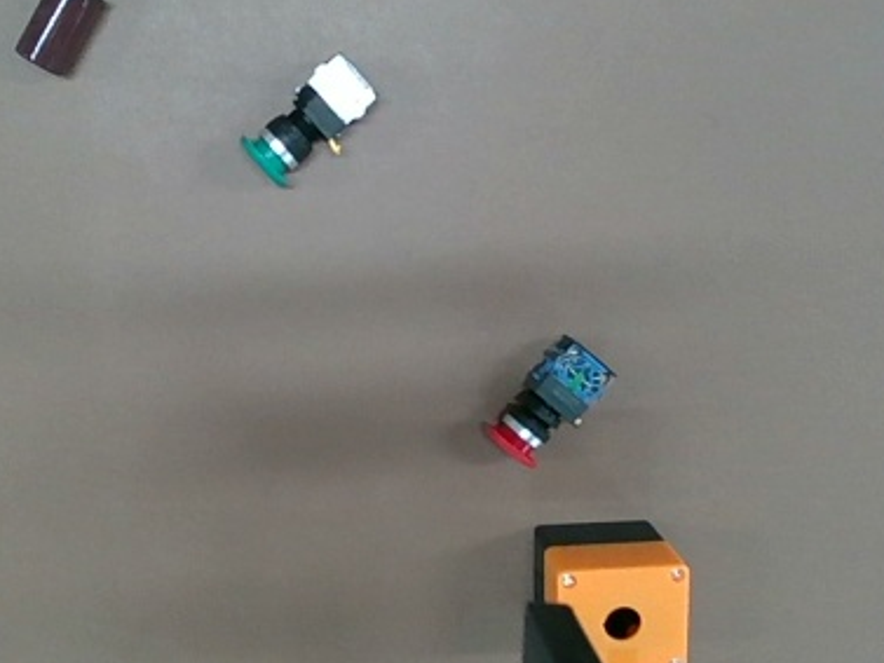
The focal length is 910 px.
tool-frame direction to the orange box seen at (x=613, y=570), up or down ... down
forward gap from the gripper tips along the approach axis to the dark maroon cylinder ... 367mm
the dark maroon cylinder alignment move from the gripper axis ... left: 133mm, up: 166mm
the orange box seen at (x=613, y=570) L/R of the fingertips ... right
